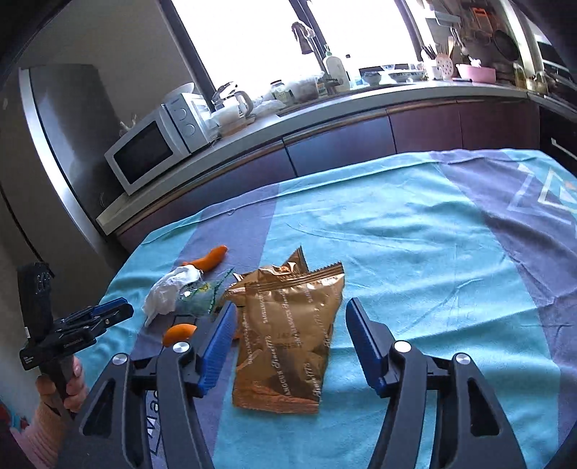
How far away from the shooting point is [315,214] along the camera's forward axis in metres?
0.278

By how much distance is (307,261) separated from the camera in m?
0.224

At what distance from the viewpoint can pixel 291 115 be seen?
565 mm

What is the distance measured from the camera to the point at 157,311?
23.0 cm

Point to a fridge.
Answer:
[60,144]

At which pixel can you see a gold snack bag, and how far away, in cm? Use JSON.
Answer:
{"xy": [289, 335], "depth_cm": 14.2}

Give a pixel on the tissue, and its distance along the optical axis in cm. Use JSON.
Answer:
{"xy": [170, 292], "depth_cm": 22.4}

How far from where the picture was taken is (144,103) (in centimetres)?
81.6

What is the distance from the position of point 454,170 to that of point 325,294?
0.262 metres

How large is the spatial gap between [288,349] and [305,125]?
589mm

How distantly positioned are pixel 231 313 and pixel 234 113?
888 mm

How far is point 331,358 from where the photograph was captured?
0.140 m

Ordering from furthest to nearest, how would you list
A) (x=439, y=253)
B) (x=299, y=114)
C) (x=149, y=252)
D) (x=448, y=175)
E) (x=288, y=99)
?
(x=288, y=99)
(x=299, y=114)
(x=149, y=252)
(x=448, y=175)
(x=439, y=253)

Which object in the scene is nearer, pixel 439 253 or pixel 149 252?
pixel 439 253

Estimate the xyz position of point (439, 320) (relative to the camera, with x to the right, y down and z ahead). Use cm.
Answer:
(10.4, 4.9, 12.4)

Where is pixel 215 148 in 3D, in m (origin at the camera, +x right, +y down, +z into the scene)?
(-0.236, -0.321, 0.619)

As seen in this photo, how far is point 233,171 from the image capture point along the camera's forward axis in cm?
61.0

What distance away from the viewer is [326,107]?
524 mm

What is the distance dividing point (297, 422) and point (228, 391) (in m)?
0.062

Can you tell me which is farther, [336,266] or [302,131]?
[302,131]
